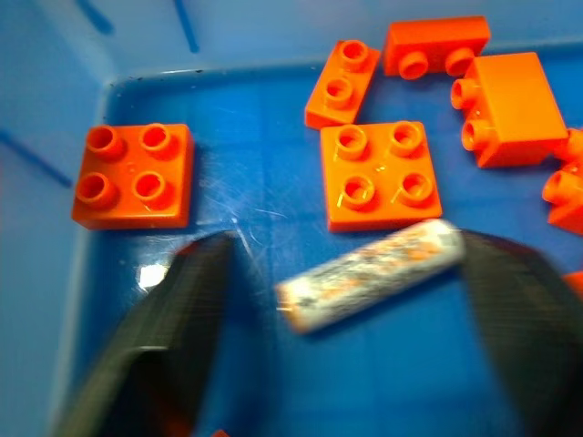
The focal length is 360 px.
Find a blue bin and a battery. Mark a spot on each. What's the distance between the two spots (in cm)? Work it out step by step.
Blue bin: at (55, 274), depth ≈ 9.8 cm
Battery: at (369, 274), depth ≈ 9.5 cm
Offset across the image ≈ 8.6 cm
Depth offset = 9.8 - 9.5 = 0.3 cm
Total distance = √(offset across the image² + depth offset²) = √(8.6² + 0.3²) = 8.6 cm
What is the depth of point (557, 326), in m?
0.062
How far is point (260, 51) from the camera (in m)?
0.129
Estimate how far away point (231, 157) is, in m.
0.121
